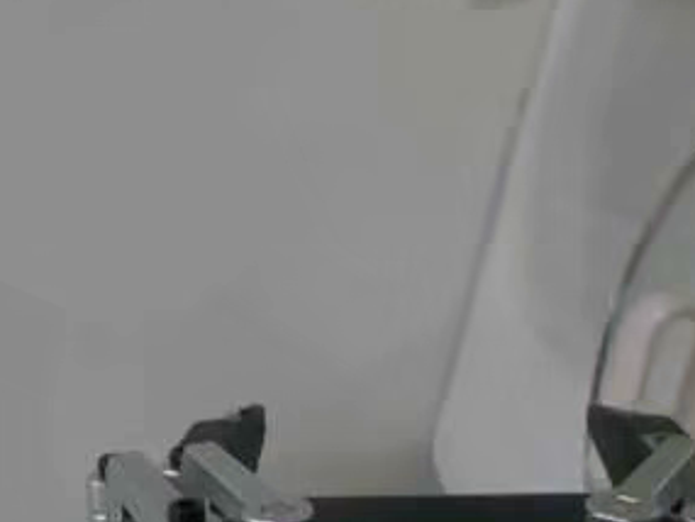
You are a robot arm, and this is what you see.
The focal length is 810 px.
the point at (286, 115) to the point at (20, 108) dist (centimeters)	21.4
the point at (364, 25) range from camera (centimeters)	66.2
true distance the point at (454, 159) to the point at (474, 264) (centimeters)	9.7
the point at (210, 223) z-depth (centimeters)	69.2
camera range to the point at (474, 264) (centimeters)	72.1
